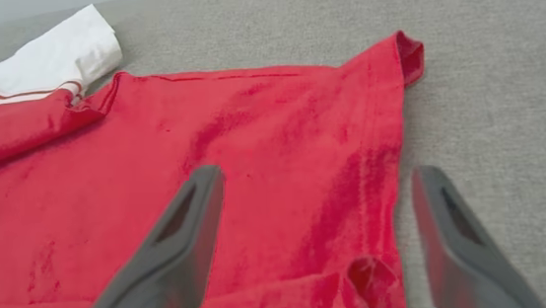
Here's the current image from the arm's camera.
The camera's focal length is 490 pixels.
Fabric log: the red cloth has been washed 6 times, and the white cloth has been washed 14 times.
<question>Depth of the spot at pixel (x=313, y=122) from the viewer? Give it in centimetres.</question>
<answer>23.3 centimeters.</answer>
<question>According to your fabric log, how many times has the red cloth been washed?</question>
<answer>The red cloth has been washed 6 times.</answer>
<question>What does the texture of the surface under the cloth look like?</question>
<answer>Fine, speckled grey weave</answer>
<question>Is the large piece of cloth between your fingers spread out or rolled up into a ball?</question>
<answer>It is mostly spread out, with some folded and curled edges.</answer>
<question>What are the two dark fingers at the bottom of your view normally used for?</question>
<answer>Gripping and holding objects</answer>
